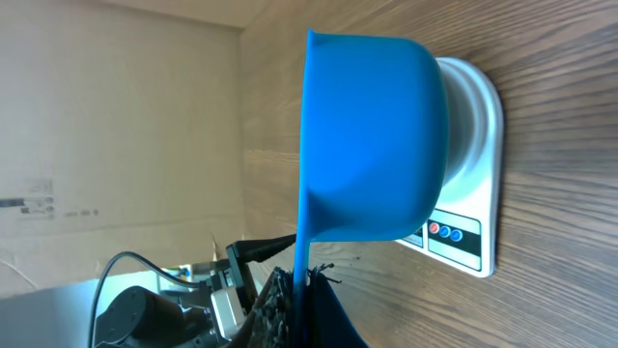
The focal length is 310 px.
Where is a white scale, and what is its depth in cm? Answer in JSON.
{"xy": [488, 145], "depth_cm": 28.5}
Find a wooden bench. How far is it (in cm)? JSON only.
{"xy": [560, 194], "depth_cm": 25.6}
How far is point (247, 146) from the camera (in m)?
1.023
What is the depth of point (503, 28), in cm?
28.8
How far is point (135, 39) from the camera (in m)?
0.858
